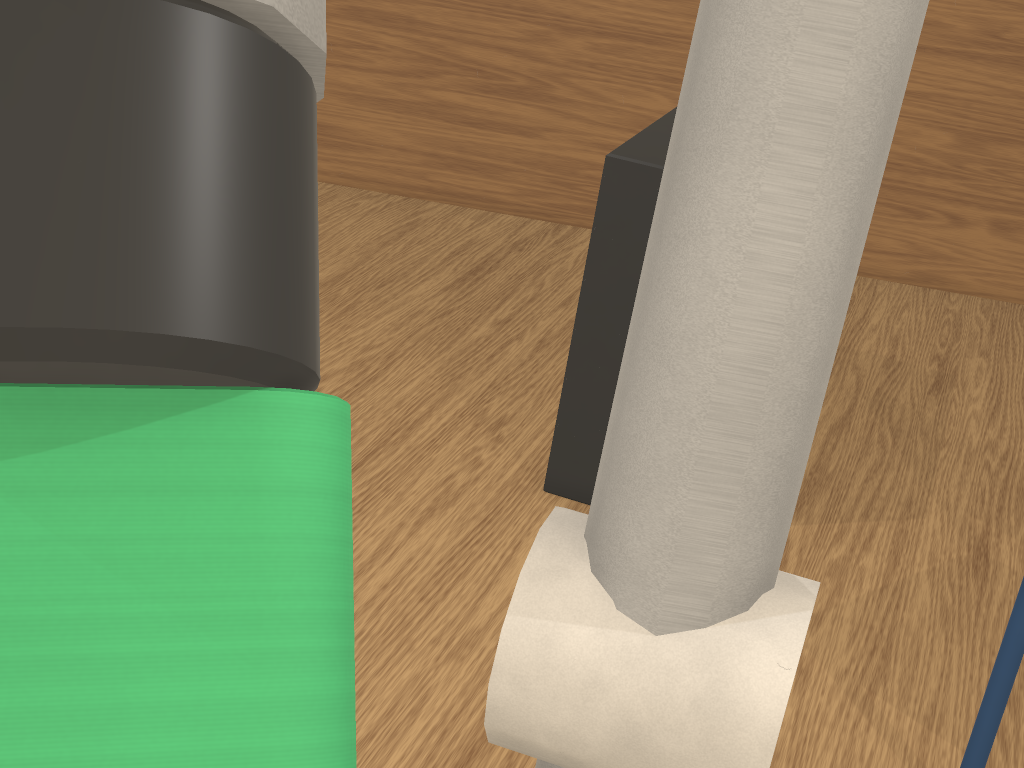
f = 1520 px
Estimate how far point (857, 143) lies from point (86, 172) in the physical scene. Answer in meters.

0.328 m

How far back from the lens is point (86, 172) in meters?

0.162 m

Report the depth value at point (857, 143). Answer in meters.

0.451 m

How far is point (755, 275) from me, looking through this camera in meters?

0.459 m

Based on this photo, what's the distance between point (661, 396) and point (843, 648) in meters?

1.877 m

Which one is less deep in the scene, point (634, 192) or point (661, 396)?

Point (661, 396)

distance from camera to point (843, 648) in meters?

2.261 m

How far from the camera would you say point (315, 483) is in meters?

0.181 m

